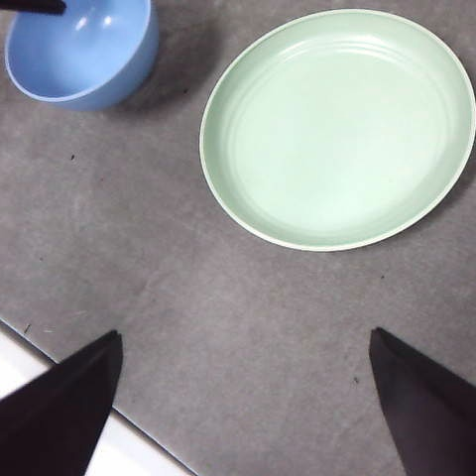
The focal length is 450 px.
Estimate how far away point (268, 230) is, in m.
0.34
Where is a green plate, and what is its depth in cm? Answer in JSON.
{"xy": [338, 129], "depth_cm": 35.7}
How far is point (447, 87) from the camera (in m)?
0.33
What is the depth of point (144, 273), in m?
0.36
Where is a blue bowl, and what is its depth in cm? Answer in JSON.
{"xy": [82, 59], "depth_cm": 43.8}
